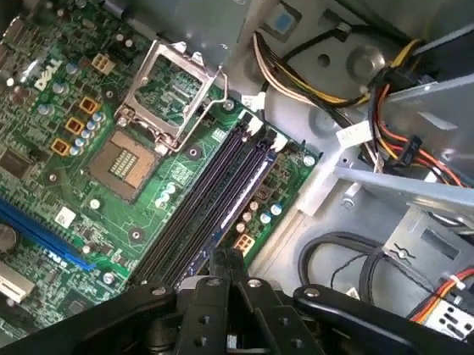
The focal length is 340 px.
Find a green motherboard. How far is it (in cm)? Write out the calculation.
Location: (51, 151)
Endpoints: (0, 258), (147, 39)
Span in pixels = sqrt((147 - 0)^2 + (258 - 39)^2) = 264 px
Actual span: about 19.7 cm
Distance = focal length * actual span / span in pixels = 340 * 19.7 / 264 = 25.4 cm
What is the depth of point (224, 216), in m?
0.236
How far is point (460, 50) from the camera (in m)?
0.178
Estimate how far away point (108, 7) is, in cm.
24.7
